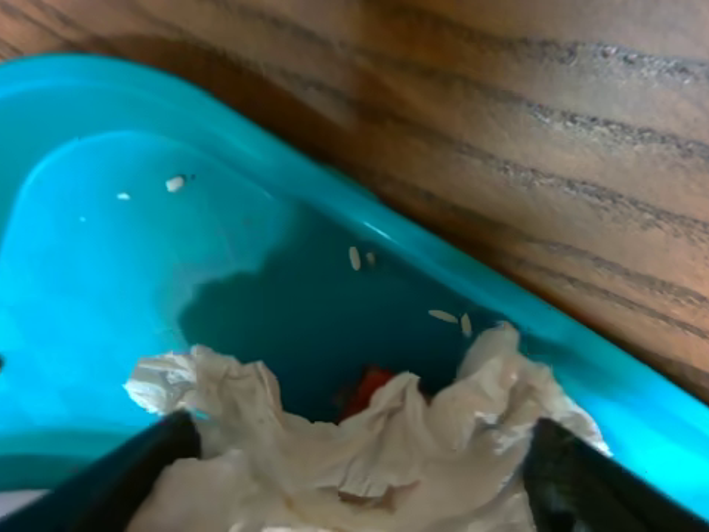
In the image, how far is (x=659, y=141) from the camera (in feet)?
0.295

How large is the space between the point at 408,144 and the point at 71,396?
0.372ft

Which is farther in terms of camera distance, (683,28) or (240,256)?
(240,256)

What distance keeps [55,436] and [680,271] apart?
169 mm

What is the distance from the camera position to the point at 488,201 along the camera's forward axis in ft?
0.324

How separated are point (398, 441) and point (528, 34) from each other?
0.264 ft

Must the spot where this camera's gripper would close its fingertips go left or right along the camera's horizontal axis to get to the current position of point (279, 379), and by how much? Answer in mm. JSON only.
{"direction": "left", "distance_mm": 20}

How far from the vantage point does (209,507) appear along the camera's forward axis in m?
0.078

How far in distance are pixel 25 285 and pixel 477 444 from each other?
0.111 metres

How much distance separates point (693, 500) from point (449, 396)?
0.083 metres

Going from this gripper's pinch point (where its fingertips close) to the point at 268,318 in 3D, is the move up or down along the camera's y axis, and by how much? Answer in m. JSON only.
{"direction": "up", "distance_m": 0.022}

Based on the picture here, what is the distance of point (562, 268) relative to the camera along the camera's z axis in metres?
0.103

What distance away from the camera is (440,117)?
0.305 feet

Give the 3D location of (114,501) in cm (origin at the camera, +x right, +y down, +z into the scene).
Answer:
(-3.2, 3.2, 6.5)

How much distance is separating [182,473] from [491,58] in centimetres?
9.1

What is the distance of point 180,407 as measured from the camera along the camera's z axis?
97 mm

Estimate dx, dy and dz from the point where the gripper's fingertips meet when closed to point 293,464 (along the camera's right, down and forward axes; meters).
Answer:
(-0.013, 0.004, -0.003)

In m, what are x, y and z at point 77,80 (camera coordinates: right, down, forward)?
(-0.048, -0.032, 0.083)

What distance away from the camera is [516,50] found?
0.087 m

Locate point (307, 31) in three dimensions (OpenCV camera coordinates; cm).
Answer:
(-0.9, -4.4, 8.9)

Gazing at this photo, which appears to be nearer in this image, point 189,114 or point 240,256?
point 189,114

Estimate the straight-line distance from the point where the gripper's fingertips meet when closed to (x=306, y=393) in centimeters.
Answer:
3.0

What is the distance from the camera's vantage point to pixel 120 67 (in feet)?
0.267

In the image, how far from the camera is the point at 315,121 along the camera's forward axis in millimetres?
96
